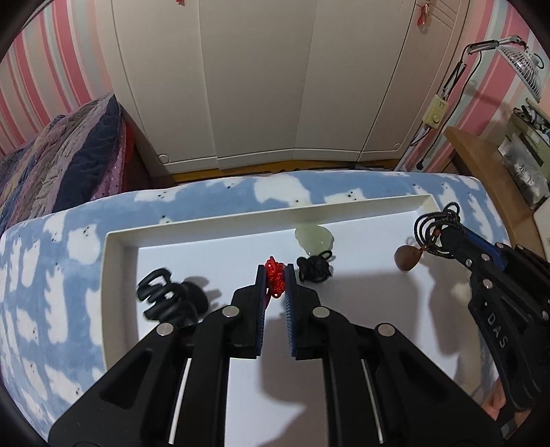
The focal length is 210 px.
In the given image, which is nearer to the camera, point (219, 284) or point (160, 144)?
point (219, 284)

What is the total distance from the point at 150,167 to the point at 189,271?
3.435ft

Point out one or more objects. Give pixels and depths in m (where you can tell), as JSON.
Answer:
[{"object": "green stone", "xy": [312, 237], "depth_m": 0.177}, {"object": "red cord", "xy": [275, 276]}, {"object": "brown pendant", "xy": [407, 259], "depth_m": 0.172}, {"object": "white tray", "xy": [117, 241], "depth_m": 0.148}, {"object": "black knot", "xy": [315, 268], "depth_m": 0.162}]

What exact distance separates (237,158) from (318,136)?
431 mm

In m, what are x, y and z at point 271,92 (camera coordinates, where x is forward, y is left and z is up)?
(0.767, 0.014, 0.527)

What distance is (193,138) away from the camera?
0.89 meters

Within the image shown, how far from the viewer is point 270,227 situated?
0.18 metres

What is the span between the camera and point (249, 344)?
6.3 centimetres

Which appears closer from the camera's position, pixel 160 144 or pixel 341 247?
pixel 341 247

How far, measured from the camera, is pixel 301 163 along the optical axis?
1.16 metres

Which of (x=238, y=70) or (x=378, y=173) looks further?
(x=238, y=70)

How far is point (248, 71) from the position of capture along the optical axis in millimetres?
666

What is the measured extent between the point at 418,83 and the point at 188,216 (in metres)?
1.17

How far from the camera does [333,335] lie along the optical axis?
0.202 feet

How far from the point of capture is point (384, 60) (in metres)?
0.63

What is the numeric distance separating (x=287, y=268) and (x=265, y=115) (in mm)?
898

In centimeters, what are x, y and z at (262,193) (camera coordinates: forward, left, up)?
(21.4, 1.2, 2.7)

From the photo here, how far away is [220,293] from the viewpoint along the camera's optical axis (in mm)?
161
